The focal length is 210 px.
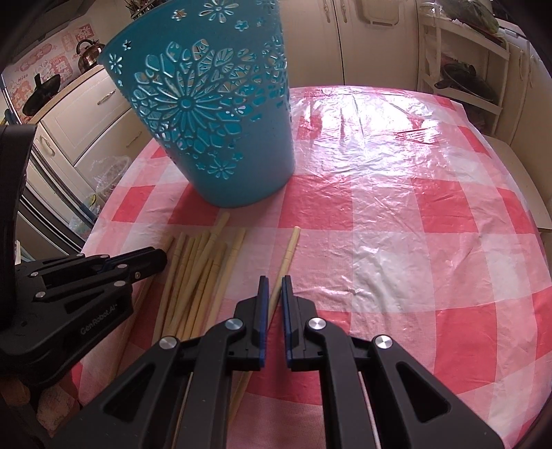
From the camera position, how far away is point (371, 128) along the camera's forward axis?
7.94 inches

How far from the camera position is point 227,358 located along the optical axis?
6.4cm

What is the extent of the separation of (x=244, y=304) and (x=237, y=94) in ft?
0.362

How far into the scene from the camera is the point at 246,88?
0.320ft

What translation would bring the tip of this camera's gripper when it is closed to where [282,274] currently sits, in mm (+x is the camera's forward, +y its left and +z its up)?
(6, -3, 8)

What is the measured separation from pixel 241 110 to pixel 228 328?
112 millimetres

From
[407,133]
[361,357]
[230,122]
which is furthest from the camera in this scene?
[407,133]

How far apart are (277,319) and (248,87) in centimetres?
13.5

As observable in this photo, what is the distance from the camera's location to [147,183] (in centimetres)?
23.5

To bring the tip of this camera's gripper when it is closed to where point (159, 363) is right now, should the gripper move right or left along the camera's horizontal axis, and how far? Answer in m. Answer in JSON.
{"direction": "left", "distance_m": 0.040}

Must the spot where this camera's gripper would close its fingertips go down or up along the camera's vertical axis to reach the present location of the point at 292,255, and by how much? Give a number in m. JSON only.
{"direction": "up", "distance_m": 0.021}

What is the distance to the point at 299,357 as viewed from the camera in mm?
65

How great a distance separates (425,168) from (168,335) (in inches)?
10.05

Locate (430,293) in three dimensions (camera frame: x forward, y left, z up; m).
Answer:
(0.103, -0.096, -0.039)

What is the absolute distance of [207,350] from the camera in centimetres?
6.2

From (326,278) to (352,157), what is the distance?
0.392 feet

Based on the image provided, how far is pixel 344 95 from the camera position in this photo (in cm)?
25.7

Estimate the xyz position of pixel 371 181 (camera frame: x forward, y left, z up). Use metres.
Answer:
(0.161, -0.079, 0.041)

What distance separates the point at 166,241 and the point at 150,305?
0.060 meters

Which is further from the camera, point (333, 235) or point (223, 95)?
point (333, 235)

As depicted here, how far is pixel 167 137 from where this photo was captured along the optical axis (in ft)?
0.374

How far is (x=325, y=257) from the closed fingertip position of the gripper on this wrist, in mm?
38

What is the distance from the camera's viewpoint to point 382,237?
13.3 centimetres

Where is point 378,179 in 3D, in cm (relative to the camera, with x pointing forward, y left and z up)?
(16.1, -8.7, 4.4)

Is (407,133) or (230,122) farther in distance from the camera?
(407,133)

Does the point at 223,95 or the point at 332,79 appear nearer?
the point at 223,95

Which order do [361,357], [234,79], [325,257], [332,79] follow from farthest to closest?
[332,79] > [325,257] > [234,79] > [361,357]
